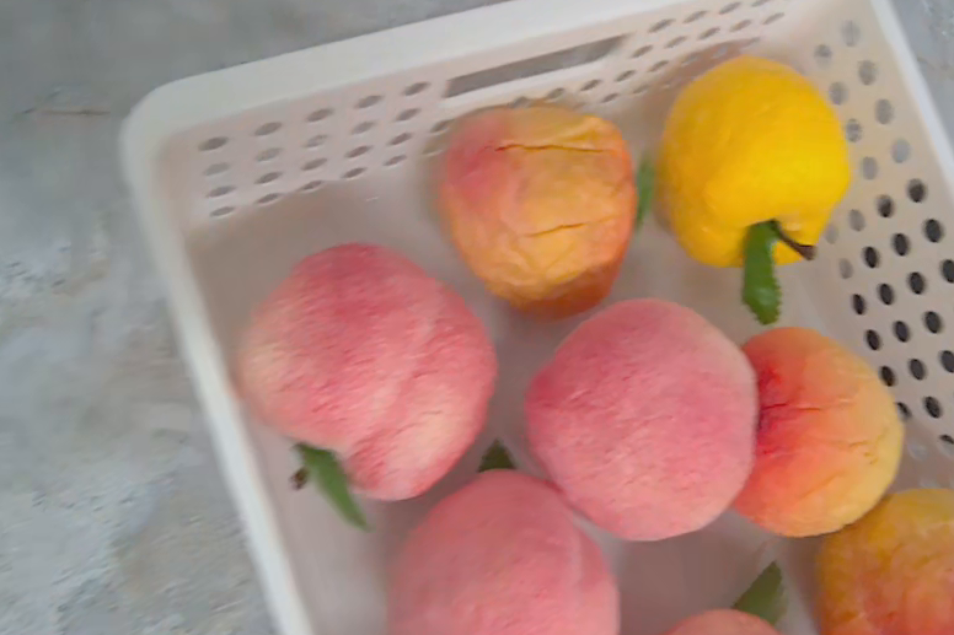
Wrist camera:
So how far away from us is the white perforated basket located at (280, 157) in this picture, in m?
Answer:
0.244m.
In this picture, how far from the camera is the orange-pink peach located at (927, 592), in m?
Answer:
0.265m.
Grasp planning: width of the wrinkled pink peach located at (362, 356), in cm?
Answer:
6.8cm.
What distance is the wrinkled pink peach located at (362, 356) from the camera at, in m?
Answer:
0.219m.
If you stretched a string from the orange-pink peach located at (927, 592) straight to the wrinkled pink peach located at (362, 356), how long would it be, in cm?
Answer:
19.3cm.
